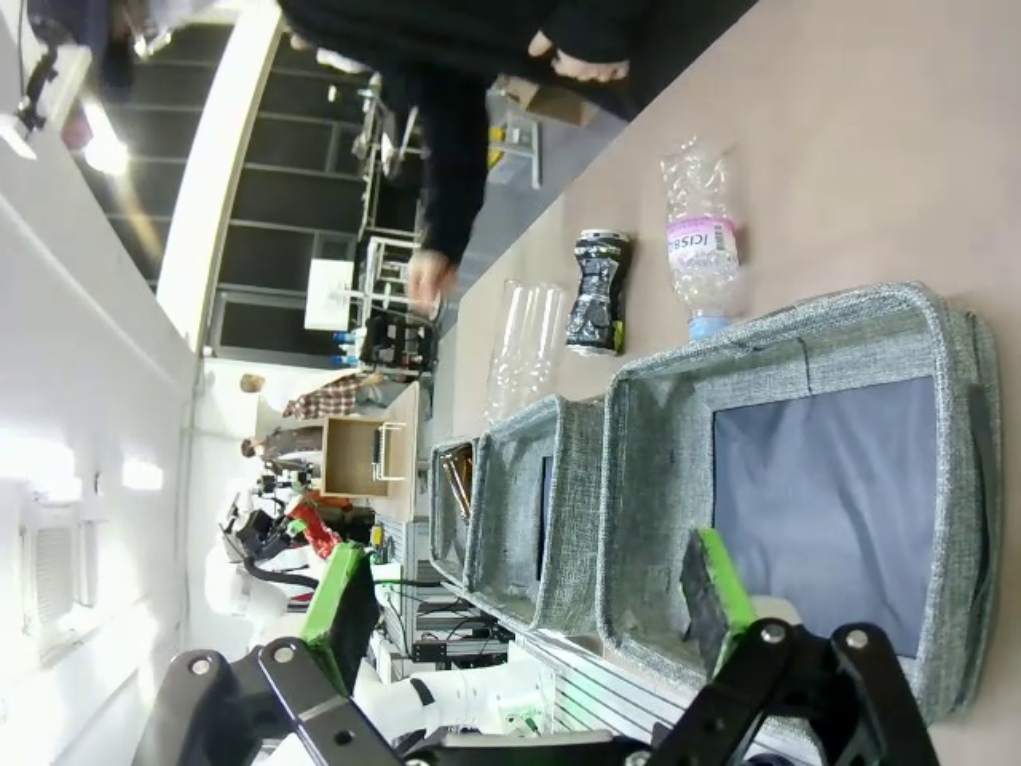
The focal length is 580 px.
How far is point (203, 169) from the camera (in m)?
5.185
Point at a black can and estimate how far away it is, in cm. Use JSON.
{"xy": [597, 289], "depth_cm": 58.9}
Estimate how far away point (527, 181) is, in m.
3.093
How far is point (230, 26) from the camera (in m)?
5.169
